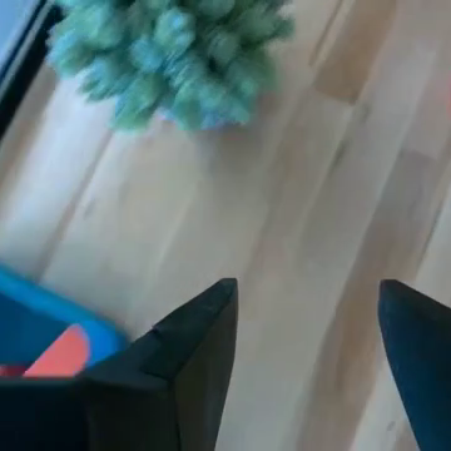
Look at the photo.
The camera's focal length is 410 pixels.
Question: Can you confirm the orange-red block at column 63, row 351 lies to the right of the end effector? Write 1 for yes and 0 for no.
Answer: 0

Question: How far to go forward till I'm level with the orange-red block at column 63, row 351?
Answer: 135 mm.

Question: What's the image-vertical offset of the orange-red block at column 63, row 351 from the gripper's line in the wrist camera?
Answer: 118 mm down.

